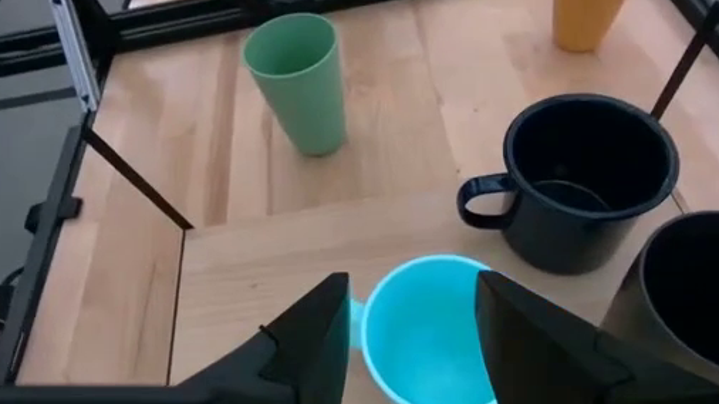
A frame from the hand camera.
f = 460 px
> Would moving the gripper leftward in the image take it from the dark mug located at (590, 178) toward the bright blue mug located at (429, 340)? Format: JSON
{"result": "yes"}
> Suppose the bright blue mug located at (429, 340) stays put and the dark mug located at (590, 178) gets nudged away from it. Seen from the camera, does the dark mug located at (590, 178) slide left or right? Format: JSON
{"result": "right"}
